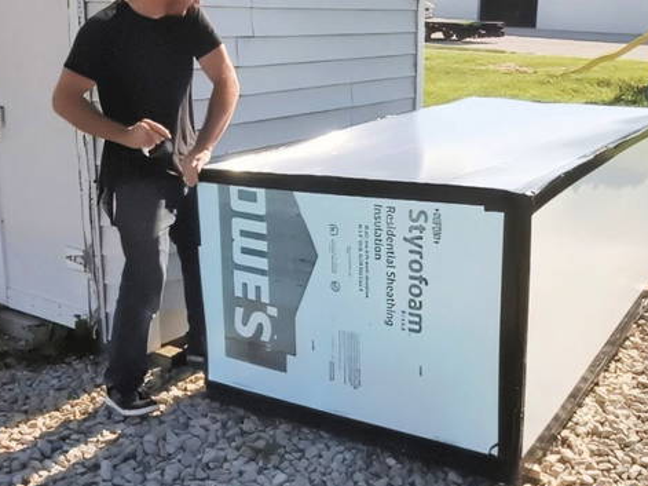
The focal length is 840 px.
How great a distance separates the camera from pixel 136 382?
3.62 metres

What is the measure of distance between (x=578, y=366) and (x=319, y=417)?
3.61ft

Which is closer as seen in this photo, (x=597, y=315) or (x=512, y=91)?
(x=597, y=315)

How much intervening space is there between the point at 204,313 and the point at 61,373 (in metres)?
1.01

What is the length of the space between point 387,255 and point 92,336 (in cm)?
200

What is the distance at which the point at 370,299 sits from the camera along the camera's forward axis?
306cm

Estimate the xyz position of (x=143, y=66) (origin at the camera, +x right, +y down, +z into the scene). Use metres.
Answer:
(-0.69, -0.67, 3.24)

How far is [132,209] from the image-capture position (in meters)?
3.32

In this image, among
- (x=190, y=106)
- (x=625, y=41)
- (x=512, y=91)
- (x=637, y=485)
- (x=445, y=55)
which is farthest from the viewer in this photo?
(x=625, y=41)

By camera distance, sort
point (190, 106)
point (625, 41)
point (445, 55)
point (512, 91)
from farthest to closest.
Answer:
point (625, 41) > point (445, 55) > point (512, 91) > point (190, 106)

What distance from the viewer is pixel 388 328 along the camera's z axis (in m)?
3.04

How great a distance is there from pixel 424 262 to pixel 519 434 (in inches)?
26.6

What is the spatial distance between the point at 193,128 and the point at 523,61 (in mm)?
17358

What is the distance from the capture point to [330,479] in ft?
10.3

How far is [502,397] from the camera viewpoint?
2.83 meters

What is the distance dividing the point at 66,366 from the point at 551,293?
2.50 meters

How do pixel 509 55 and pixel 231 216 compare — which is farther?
pixel 509 55

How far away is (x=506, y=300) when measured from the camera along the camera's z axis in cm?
272

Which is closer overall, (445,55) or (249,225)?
(249,225)

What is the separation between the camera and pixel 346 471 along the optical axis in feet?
10.4

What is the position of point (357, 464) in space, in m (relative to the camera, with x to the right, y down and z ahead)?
(0.13, 0.84, 3.22)

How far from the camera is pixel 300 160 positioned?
11.3 feet

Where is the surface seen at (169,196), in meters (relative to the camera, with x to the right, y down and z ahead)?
(-0.62, -0.19, 3.44)
